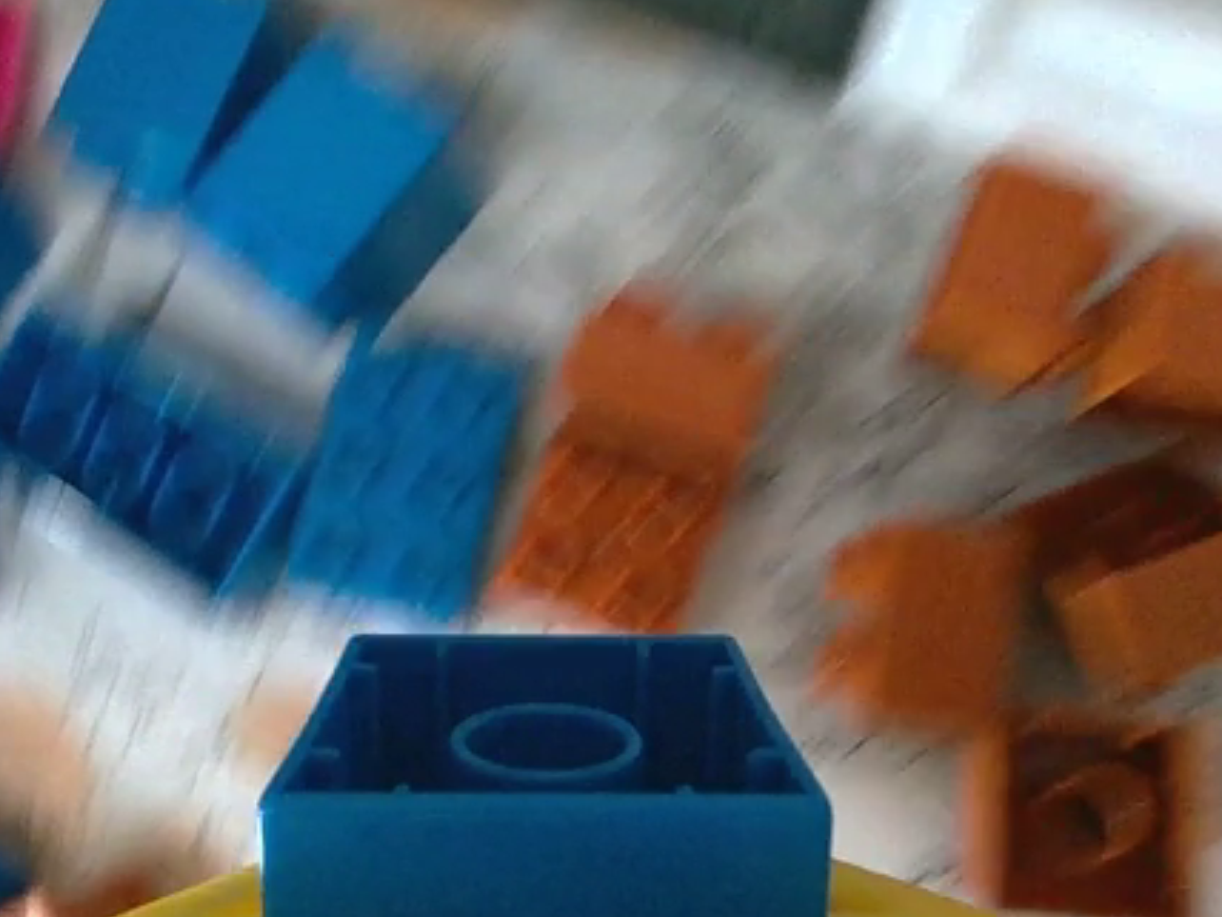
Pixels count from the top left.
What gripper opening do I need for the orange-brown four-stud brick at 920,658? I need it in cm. 2.4 centimeters
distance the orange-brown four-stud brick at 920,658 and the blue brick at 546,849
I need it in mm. 121 millimeters
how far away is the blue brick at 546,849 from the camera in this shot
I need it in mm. 59 millimeters
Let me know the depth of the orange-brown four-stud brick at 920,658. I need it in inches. 6.5 inches
